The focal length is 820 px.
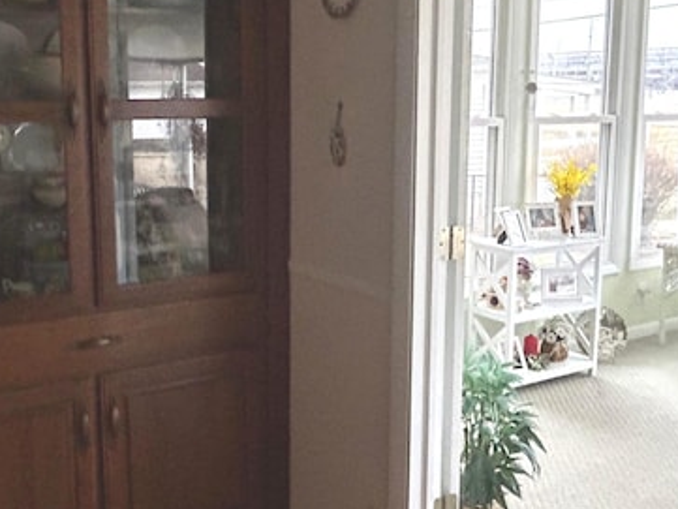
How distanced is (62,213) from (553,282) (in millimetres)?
2650

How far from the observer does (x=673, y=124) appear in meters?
4.97

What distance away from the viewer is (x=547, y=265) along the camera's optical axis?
13.4 feet

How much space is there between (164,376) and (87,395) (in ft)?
0.74

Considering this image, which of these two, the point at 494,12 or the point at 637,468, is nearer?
the point at 637,468

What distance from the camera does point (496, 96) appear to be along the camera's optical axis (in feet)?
13.5

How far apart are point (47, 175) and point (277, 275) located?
0.74 metres

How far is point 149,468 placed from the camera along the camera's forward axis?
7.86ft

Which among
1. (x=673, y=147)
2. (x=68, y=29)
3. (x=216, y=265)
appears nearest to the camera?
(x=68, y=29)

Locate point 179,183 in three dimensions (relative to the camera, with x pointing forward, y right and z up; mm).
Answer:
(2411, -474, 212)

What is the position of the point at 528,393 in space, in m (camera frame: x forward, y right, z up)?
(4.14, 0.92, -0.67)

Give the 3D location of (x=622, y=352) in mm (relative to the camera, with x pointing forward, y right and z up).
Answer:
(4726, 1566, -536)

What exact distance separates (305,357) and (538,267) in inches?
74.2

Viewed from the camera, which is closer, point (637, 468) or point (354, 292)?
point (354, 292)

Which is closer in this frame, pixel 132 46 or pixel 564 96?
pixel 132 46

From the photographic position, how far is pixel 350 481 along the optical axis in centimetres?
240

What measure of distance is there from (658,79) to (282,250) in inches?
126

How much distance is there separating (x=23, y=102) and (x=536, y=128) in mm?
2868

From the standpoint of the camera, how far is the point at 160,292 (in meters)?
2.35

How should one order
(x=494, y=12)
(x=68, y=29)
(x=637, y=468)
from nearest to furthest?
1. (x=68, y=29)
2. (x=637, y=468)
3. (x=494, y=12)

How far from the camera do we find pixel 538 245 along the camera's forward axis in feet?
12.9

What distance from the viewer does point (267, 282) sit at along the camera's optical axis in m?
2.52

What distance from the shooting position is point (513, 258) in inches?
150
